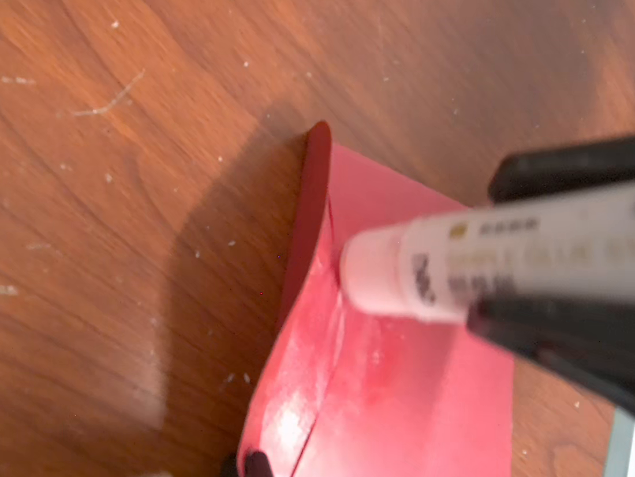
1. Estimate the camera's range to the spot at x=423, y=74. Tell me briefly.
It's 15.6 cm away.
2. What's the depth to the white glue stick at x=541, y=260? Tell me briefly.
That's 7.8 cm.
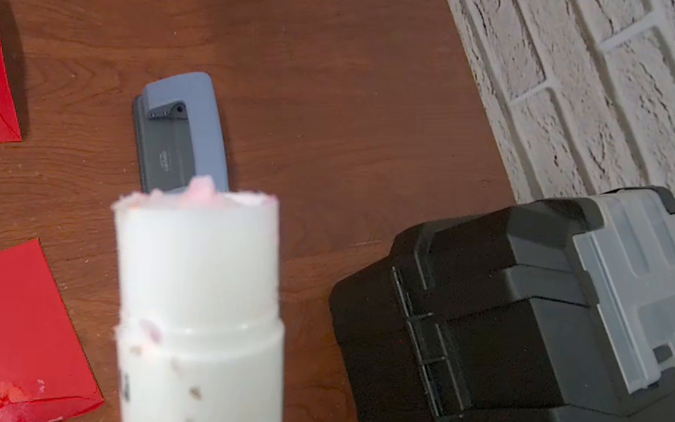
3. Estimate the camera's range to the uncapped glue stick at x=200, y=407. Tell me briefly.
It's 6.0 cm away.
4. What's the depth to the spot at x=64, y=270? Tell me briefly.
That's 29.7 cm.
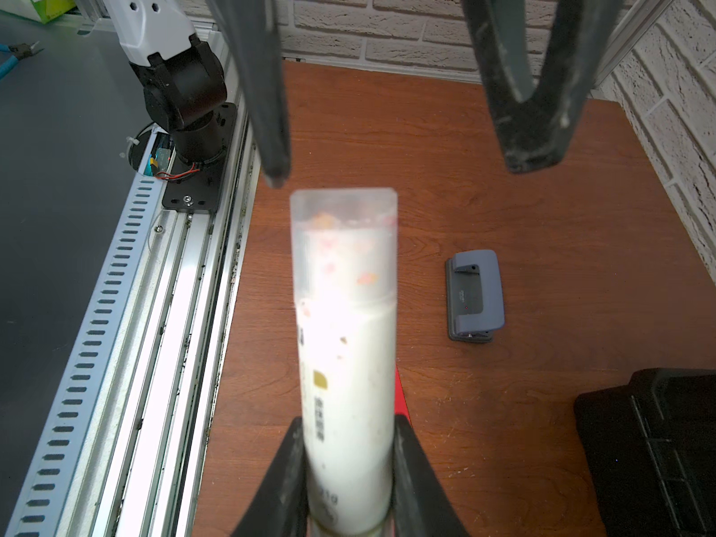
5. Estimate the camera's range to the grey-blue hole punch at x=475, y=298. Tell me briefly.
It's 39.4 cm away.
6. What's the depth to the silver metal rail at x=189, y=279? Tell me briefly.
That's 36.9 cm.
